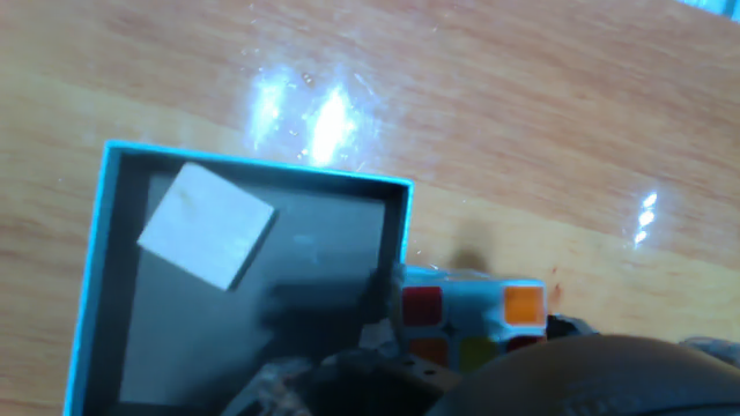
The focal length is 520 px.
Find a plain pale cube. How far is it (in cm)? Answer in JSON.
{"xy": [209, 221], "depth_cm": 26.0}
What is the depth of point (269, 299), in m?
0.319
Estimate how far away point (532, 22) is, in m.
0.341
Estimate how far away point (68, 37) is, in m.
0.306
